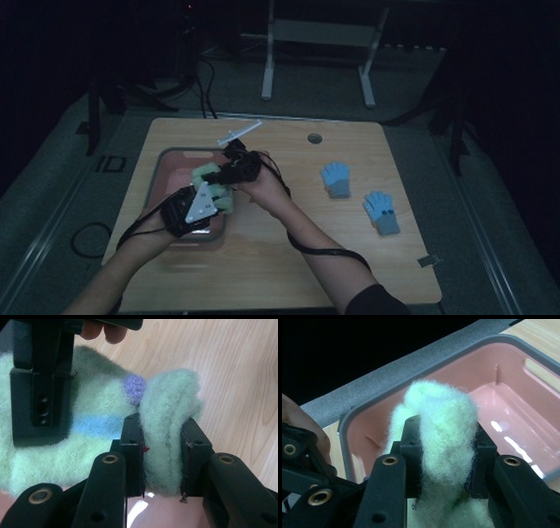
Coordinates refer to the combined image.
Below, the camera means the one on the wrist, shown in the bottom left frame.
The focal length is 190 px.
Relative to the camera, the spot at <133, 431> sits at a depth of 8.4 centimetres.
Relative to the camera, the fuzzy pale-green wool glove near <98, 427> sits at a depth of 10.4 centimetres.
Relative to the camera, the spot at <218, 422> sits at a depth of 24.3 centimetres.
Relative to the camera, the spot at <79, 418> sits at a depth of 10.8 centimetres.
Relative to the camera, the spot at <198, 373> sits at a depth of 28.5 centimetres.
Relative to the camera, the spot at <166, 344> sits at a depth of 33.5 centimetres.
